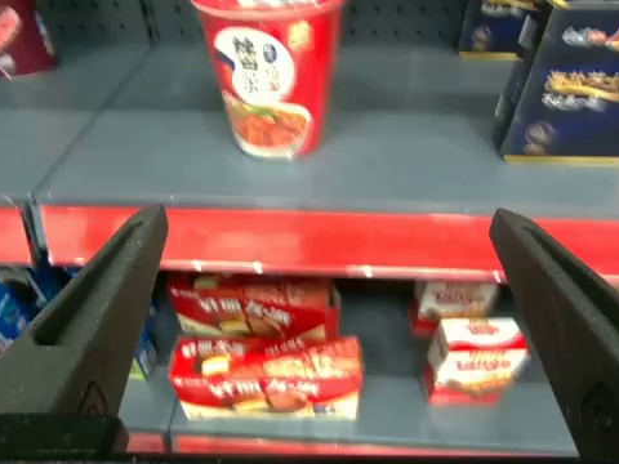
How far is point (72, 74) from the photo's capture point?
0.439m

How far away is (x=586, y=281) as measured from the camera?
9.3cm

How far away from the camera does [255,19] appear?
10.38 inches

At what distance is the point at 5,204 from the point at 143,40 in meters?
0.301

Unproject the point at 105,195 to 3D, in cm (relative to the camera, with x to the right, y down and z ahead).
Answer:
(-14.4, -2.6, 29.4)

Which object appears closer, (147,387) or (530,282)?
(530,282)

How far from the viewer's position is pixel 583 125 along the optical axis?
12.05 inches

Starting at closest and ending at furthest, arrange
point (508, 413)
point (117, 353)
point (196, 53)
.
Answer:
point (117, 353), point (196, 53), point (508, 413)

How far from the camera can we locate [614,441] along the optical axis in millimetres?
77

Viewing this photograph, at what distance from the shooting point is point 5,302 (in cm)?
59.8

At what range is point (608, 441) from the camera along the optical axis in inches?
3.07

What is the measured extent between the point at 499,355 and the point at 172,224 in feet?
1.512

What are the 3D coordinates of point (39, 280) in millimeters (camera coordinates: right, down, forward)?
(-408, 73, 625)

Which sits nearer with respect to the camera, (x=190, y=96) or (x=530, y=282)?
(x=530, y=282)

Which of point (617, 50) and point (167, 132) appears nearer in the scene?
point (617, 50)

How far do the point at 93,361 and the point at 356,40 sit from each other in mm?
521

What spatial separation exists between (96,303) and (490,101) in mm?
414

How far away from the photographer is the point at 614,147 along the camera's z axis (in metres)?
0.317

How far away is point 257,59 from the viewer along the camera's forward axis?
283mm

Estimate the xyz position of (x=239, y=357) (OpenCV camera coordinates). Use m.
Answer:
(-0.094, 0.168, 0.560)

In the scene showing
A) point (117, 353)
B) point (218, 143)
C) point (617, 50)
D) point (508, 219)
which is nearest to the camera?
point (117, 353)

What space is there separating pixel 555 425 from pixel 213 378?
0.482 metres

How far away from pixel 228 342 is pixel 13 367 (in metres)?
0.529
